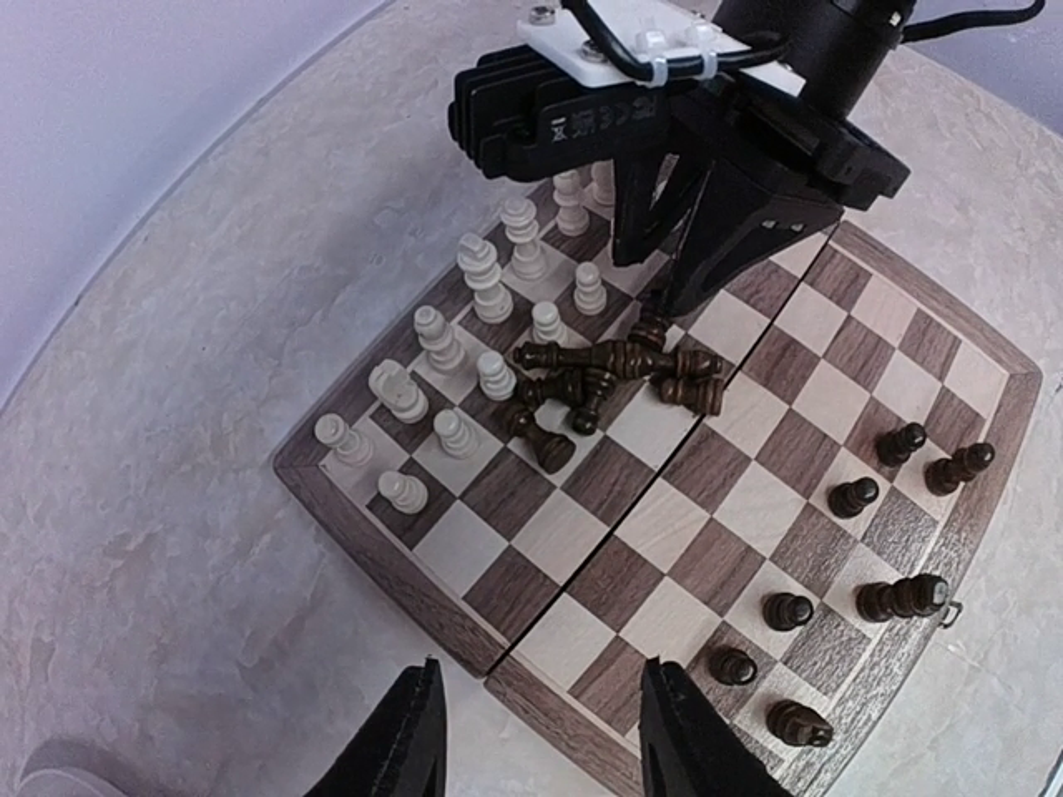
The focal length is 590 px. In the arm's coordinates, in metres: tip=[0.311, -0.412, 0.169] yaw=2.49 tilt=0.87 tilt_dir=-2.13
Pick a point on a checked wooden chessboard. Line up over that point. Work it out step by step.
Checked wooden chessboard: pixel (615, 560)
Going straight down, the gripper lands at: (581, 662)
Gap right in the picture ≈ 0.015 m
Gap up in the picture ≈ 0.041 m
Picture right, in the arm's axes = (cos(yaw), sin(yaw)) = (cos(2.49), sin(2.49)) = (-0.795, 0.606)
Picture up, in the arm's axes = (-sin(yaw), cos(yaw)) = (-0.606, -0.795)
Move = gap right * picture right + gap up * picture up = 0.015 * (-0.795, 0.606) + 0.041 * (-0.606, -0.795) = (-0.037, -0.024) m
Goal = tip + move = (0.311, -0.412) + (-0.037, -0.024) = (0.274, -0.436) m
Distance to move = sqrt((-0.037)^2 + (-0.024)^2) = 0.044 m
Lined up already (within 0.02 m)? 0.044 >= 0.02, so no
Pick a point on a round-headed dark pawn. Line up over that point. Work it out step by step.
Round-headed dark pawn: pixel (851, 497)
Going straight down, the gripper lands at: (581, 662)
Gap right in the picture ≈ 0.111 m
Gap up in the picture ≈ 0.054 m
Picture right, in the arm's axes = (cos(yaw), sin(yaw)) = (cos(2.49), sin(2.49)) = (-0.795, 0.606)
Picture up, in the arm's axes = (-sin(yaw), cos(yaw)) = (-0.606, -0.795)
Move = gap right * picture right + gap up * picture up = 0.111 * (-0.795, 0.606) + 0.054 * (-0.606, -0.795) = (-0.121, 0.024) m
Goal = tip + move = (0.311, -0.412) + (-0.121, 0.024) = (0.190, -0.388) m
Distance to move = sqrt((-0.121)^2 + 0.024^2) = 0.123 m
Lined up already (within 0.02 m)? 0.123 >= 0.02, so no
